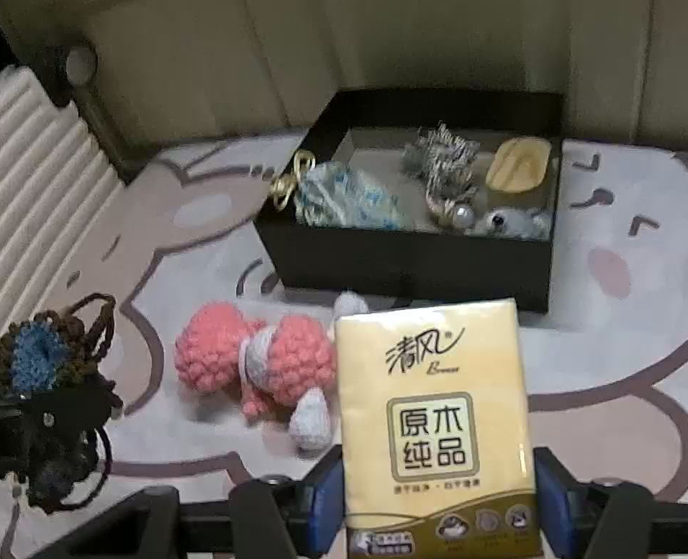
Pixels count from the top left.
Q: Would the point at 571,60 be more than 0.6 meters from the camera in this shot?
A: nope
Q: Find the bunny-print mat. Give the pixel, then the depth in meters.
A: 686,330, 0.29 meters
